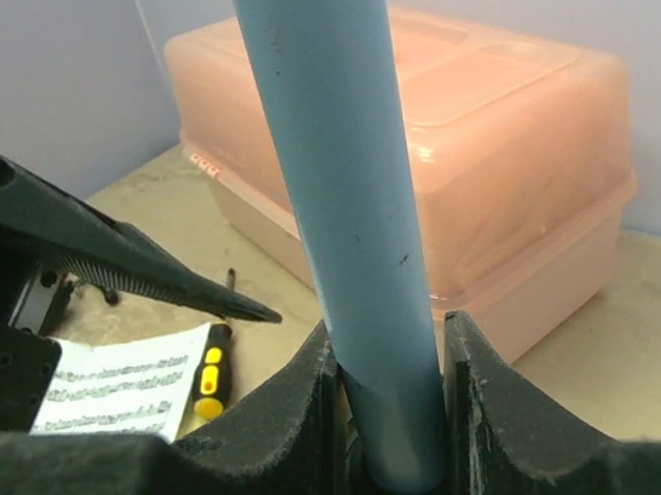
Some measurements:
Prompt: In the actual world, the spot at (x=656, y=478) is how far from the spot at (x=261, y=177), in mm?
Response: 515 mm

Prompt: In the actual world, the spot at (x=204, y=430) is how far from the spot at (x=456, y=350), in mm?
Response: 52 mm

Prompt: In the actual world, the spot at (x=42, y=99) is how far from the spot at (x=280, y=54), in mm?
Response: 858 mm

Prompt: In terms of distance from the camera, does the spot at (x=42, y=99) exceed the spot at (x=204, y=430)? (yes/no)
Response: yes

Prompt: Depth-wise, how much farther is the spot at (x=456, y=350) than the spot at (x=280, y=54), in mm?
Response: 35 mm

Prompt: If you measured from the camera, would the spot at (x=261, y=177) or the spot at (x=656, y=478) be closer?
Response: the spot at (x=656, y=478)

Prompt: Looking at this photo, what's the depth of the spot at (x=574, y=407), in mm?
Response: 427 mm

